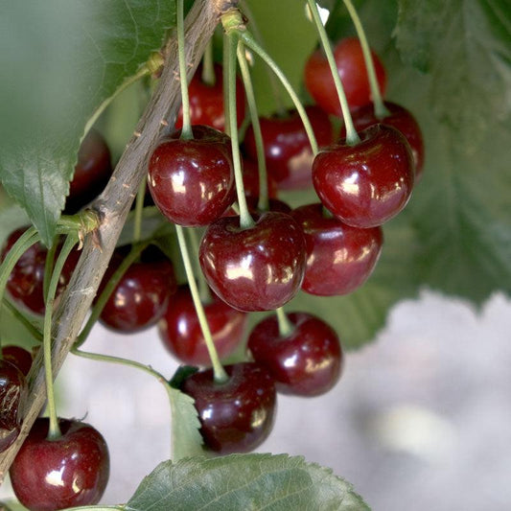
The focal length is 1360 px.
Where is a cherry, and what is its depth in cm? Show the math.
Pixel: (254, 261)
Opposite edges: (200, 262), (304, 260)
Size in pixels = √((304 − 200)² + (262 − 260)²) = 104 px
Real size ≈ 2.2 cm
Depth = focal length × real size ÷ size in pixels = 1360 × 2.2 ÷ 104 = 28.8 cm
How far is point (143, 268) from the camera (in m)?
0.343
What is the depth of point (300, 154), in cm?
36.0
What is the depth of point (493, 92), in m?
0.379
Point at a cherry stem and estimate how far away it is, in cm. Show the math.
Pixel: (48, 336)
Opposite edges: (48, 437), (71, 234)
Size in pixels = √((71 − 48)² + (437 − 234)²) = 204 px
Real size ≈ 4.5 cm
Depth = focal length × real size ÷ size in pixels = 1360 × 4.5 ÷ 204 = 30.0 cm
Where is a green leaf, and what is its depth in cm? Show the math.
Pixel: (244, 485)
Opposite edges: (139, 487), (360, 497)
Size in pixels = √((360 − 139)² + (497 − 487)²) = 221 px
Real size ≈ 4.9 cm
Depth = focal length × real size ÷ size in pixels = 1360 × 4.9 ÷ 221 = 30.2 cm
